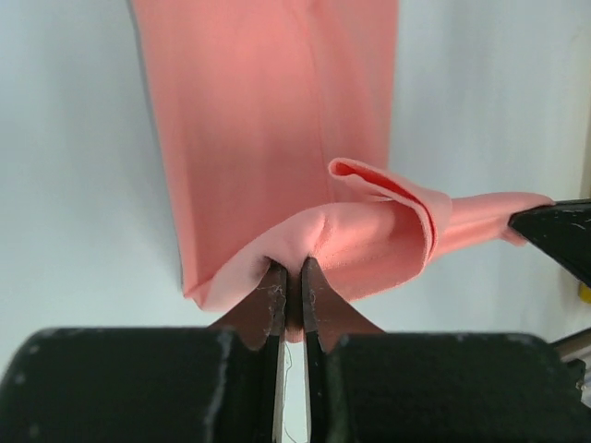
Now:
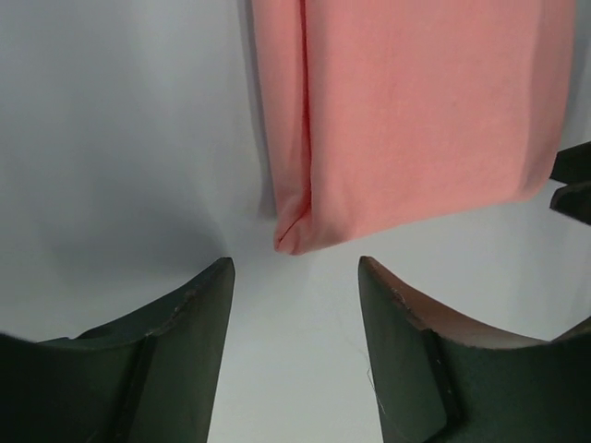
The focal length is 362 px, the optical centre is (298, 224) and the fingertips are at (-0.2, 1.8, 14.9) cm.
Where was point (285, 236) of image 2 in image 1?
[187, 294]
